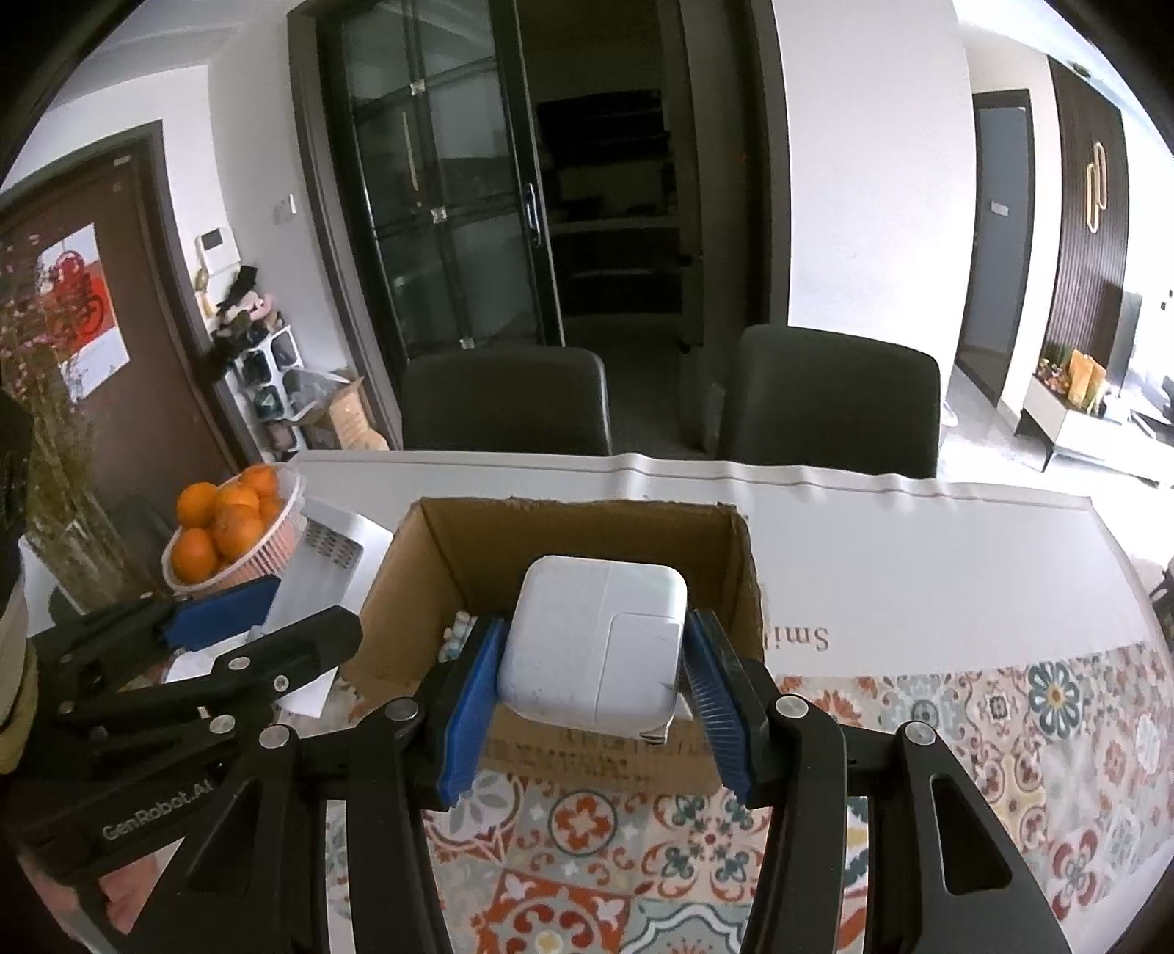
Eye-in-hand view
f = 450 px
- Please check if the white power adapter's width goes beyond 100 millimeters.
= no
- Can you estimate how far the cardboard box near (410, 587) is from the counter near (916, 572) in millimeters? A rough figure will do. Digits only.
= 485
